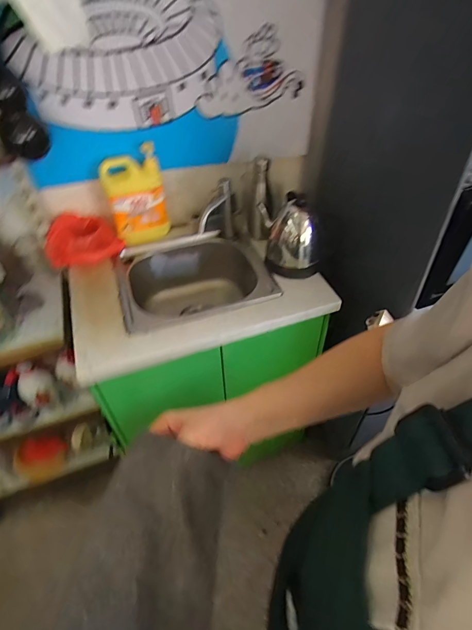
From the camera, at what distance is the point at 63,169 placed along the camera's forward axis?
3.125ft

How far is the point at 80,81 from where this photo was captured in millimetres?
846

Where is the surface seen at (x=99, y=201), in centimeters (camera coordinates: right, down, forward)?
(-38.9, -32.3, 104.4)

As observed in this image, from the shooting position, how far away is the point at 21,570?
1.248 metres

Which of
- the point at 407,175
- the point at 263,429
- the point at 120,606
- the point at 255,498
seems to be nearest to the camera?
the point at 120,606

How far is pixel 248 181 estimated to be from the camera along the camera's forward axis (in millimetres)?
1003

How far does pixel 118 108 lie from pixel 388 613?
3.402 ft

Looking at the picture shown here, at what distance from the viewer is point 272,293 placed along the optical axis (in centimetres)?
89.1

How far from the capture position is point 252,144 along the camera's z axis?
137.6cm

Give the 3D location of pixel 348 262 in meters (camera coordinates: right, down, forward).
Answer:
(0.278, -0.130, 0.901)

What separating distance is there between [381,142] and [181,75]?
0.561 m

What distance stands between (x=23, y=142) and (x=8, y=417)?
74.6 centimetres

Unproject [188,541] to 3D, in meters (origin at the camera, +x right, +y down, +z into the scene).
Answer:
(-0.044, 0.208, 0.336)

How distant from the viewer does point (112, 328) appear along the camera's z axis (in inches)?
32.36

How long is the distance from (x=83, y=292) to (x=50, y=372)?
10.80 inches

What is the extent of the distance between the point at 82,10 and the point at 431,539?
87.4 centimetres

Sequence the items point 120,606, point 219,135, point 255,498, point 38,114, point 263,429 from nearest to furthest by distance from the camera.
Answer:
1. point 120,606
2. point 263,429
3. point 38,114
4. point 219,135
5. point 255,498

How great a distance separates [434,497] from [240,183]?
95.2 cm

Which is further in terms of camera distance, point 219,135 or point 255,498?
point 255,498

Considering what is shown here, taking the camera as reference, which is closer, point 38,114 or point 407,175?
point 38,114

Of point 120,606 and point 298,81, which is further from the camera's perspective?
point 298,81

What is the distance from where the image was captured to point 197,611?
330 mm

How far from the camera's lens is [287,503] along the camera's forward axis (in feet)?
4.469
